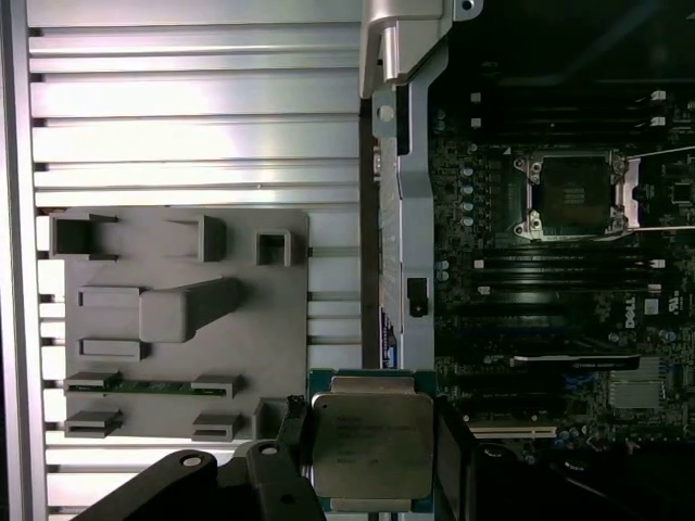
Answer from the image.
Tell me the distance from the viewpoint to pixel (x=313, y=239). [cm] 38.3 cm
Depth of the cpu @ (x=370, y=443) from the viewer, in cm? 14.7 cm
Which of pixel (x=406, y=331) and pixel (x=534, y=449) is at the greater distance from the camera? pixel (x=534, y=449)
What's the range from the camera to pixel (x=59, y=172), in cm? 38.6 cm
